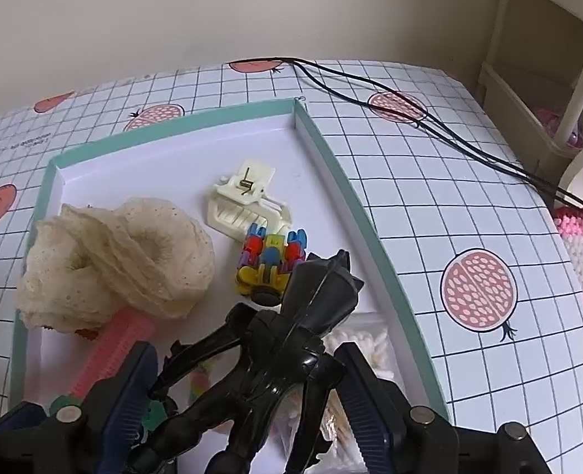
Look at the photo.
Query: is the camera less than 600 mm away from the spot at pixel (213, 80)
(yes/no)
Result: Yes
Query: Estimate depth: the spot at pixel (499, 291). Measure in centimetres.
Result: Approximately 21.5 cm
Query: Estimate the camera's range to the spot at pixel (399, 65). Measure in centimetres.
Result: Approximately 40.4 cm
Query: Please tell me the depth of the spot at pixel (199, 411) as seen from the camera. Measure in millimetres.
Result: Approximately 91 mm
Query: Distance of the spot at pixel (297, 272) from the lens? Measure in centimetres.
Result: Approximately 12.6 cm
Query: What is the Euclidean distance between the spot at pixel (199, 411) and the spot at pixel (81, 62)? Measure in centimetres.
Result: Approximately 48.7 cm
